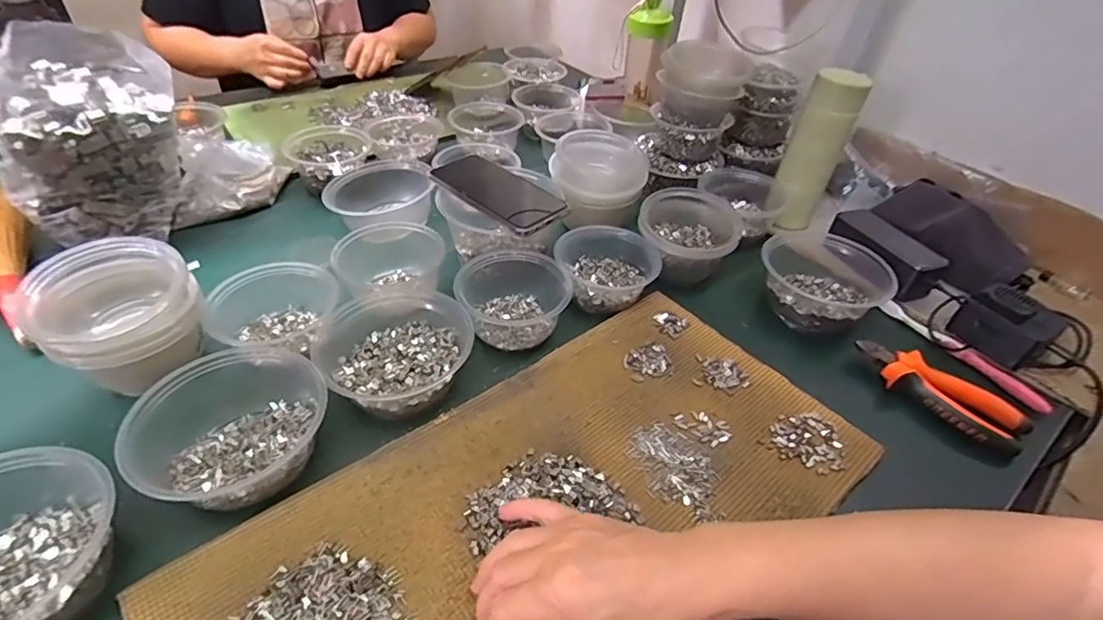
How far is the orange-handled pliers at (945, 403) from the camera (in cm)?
52.1
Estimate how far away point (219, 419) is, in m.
0.392
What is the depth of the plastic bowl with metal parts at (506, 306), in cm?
56.8
